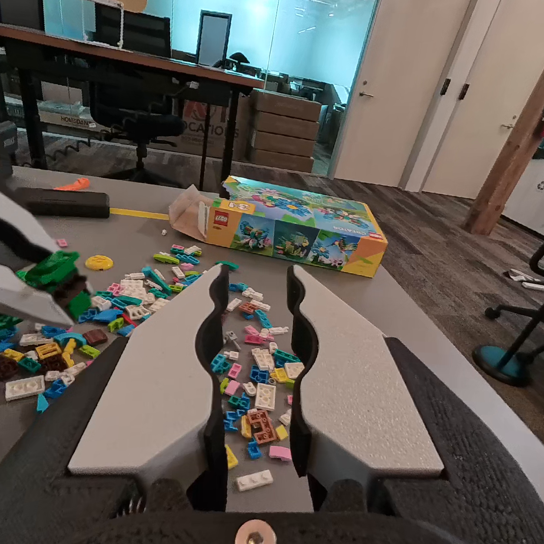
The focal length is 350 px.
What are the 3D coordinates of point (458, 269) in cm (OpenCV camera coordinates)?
(131.6, -0.7, 255.6)

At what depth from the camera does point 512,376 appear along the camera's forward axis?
1520 mm

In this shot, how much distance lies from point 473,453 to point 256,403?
233 millimetres

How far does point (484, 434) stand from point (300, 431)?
36 millimetres

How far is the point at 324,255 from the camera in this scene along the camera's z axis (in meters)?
0.533

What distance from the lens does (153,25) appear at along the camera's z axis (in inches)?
91.45

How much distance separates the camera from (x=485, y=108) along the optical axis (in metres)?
4.284

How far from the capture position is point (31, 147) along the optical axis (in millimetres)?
1889

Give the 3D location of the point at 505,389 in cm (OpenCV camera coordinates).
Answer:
(99.1, 50.6, 149.6)

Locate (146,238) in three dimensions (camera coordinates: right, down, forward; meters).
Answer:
(-0.185, -0.047, 0.511)

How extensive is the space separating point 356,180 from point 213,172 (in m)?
1.843

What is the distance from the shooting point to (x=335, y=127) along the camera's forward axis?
4.230 meters

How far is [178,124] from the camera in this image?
7.175 feet

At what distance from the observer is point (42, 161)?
1941 millimetres

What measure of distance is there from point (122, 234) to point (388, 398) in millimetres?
504

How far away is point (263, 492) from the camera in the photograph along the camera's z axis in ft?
0.729
